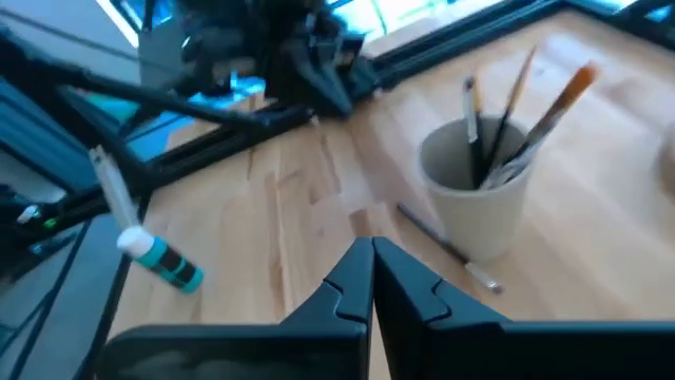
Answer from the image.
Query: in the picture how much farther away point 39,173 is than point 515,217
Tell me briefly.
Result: Point 39,173 sits 2021mm further back.
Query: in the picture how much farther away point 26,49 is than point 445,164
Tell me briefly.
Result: Point 26,49 sits 128mm further back.
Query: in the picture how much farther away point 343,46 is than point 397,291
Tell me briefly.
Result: Point 343,46 sits 291mm further back.
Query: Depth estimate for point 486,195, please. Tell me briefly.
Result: 220mm.
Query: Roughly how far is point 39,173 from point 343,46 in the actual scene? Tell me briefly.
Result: The distance is about 2818mm.
